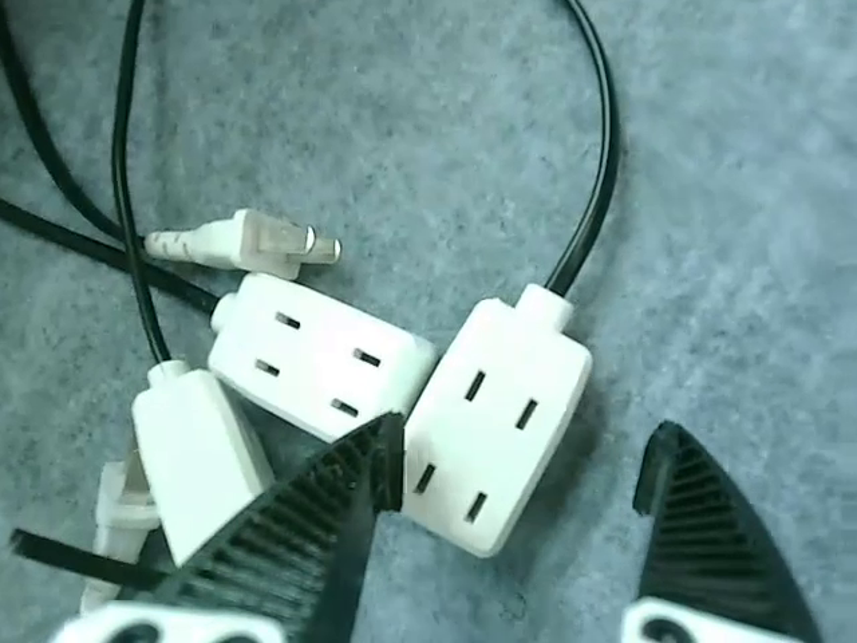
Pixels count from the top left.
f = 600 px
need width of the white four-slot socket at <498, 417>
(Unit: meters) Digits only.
0.034
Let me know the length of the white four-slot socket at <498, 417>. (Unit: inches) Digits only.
2.5
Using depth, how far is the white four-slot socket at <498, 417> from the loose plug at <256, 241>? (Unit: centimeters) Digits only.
8.0
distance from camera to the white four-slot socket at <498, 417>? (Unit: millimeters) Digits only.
142
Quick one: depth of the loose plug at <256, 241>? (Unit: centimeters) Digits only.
16.2
